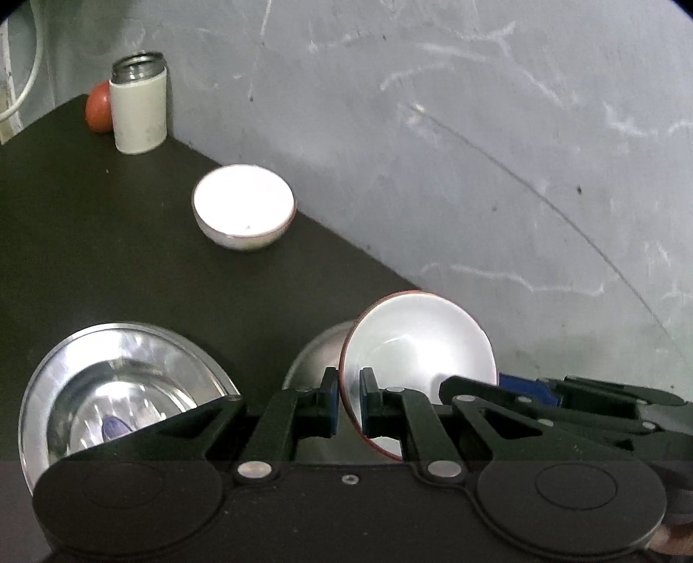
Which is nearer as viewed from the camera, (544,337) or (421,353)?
(421,353)

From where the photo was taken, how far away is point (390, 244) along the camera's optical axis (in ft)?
0.936

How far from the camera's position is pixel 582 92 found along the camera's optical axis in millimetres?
127

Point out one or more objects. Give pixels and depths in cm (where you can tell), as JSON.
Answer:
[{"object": "red-rimmed bowl", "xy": [422, 346], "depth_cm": 17.9}, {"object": "steel plate", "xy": [316, 359]}]

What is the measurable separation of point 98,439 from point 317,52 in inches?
11.87

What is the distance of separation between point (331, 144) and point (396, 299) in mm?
149

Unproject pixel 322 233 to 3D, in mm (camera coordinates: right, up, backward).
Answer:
(-26, 59, -297)

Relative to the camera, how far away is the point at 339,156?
0.803ft

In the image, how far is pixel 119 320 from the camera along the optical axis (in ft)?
0.636

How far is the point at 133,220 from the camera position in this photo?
23.8cm

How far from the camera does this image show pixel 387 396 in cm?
10.8

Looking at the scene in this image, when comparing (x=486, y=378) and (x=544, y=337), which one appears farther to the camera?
(x=544, y=337)

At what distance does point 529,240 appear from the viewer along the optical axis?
0.710 ft

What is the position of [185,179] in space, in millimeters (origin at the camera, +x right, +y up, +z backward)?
(-166, 119, -279)

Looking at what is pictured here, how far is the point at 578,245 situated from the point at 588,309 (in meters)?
0.066

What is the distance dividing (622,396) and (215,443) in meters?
0.176

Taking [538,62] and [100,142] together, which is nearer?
[538,62]

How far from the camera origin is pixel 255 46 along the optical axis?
7.71 inches
